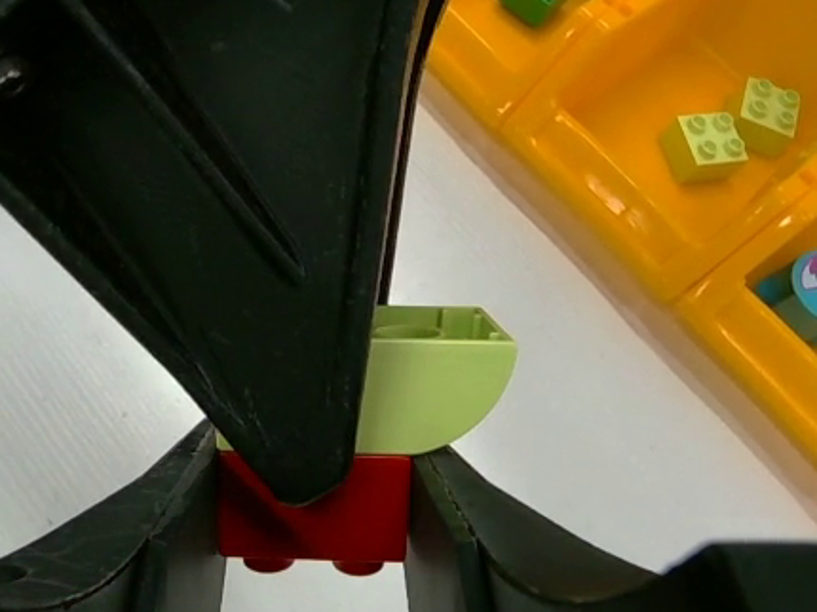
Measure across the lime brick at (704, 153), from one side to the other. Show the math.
True span: about 3.5 cm
Edges: (697, 115), (710, 180)
Span in pixels = sqrt((710 - 697)^2 + (180 - 115)^2) = 66 px
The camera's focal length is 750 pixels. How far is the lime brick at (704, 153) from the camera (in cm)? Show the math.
Depth = focal length * true span / span in pixels = 750 * 3.5 / 66 = 39.8 cm
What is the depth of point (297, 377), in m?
0.108
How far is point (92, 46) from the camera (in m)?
0.092
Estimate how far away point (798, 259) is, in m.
0.354
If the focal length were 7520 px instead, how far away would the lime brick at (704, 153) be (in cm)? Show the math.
Depth = focal length * true span / span in pixels = 7520 * 3.5 / 66 = 398.8 cm
